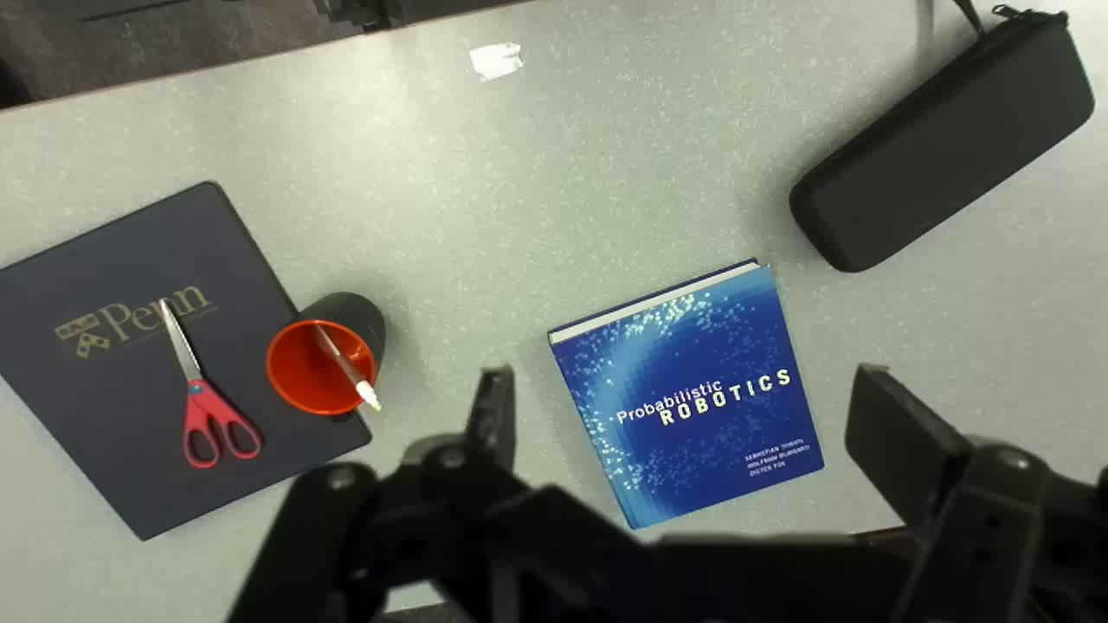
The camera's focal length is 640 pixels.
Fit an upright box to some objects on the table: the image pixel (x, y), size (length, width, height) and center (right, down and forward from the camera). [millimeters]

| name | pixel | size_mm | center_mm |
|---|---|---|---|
| black and orange cup | [306, 376] | [98, 87, 90] | [-197, 30, 567] |

